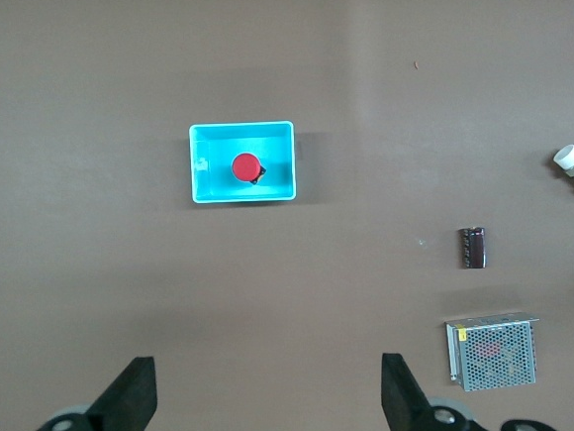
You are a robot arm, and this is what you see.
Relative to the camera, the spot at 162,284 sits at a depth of 61.3 centimeters.
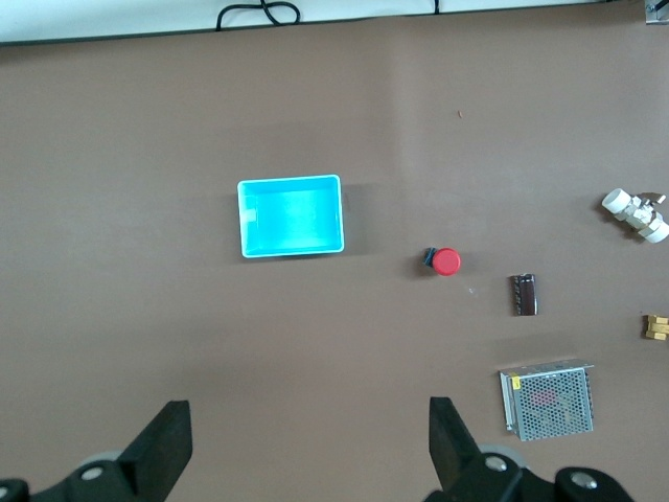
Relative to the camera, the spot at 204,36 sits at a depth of 63.3 centimeters.
